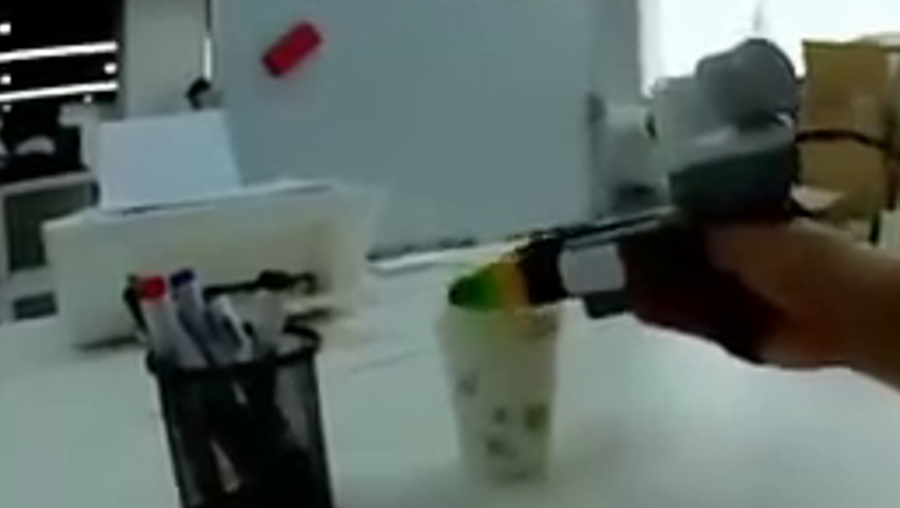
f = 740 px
**Question:** How much jaw opening does the paper cup require?
1: 2.5 cm
2: 0.5 cm
3: 5.5 cm
4: 1.2 cm
**Answer:** 3

**Question:** Range to the pen holder?
1: 45.1 cm
2: 31.4 cm
3: 21.9 cm
4: 64.8 cm
**Answer:** 2

